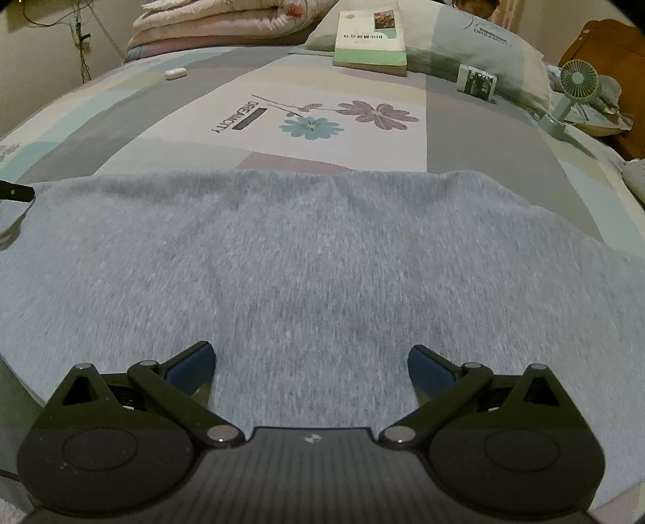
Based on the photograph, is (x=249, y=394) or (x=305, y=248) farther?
(x=305, y=248)

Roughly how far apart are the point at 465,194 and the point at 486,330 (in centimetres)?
12.4

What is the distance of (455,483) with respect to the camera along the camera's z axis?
0.037 m

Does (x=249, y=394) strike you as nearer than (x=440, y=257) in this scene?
Yes

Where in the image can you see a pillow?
[483,44]

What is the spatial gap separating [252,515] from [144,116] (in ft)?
1.647

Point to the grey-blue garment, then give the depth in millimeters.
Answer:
(322, 258), 181 millimeters

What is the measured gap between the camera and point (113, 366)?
13.4 cm

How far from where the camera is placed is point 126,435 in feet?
0.151

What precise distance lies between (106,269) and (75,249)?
0.050 metres

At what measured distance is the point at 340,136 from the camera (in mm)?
304

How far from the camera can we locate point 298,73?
0.483 m

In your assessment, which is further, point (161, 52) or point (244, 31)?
point (161, 52)

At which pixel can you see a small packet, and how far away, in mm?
(477,82), 455 mm

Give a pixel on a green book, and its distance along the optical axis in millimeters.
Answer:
[371, 38], 530 millimeters

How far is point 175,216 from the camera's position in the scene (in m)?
0.204

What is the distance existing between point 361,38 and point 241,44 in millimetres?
488

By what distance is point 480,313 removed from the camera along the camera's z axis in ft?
0.517

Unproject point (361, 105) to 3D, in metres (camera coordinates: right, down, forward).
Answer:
(0.068, -0.248, 0.377)

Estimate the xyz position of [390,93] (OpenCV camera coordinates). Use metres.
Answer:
(0.130, -0.311, 0.426)

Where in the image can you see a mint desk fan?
(572, 88)

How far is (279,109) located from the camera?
13.93 inches
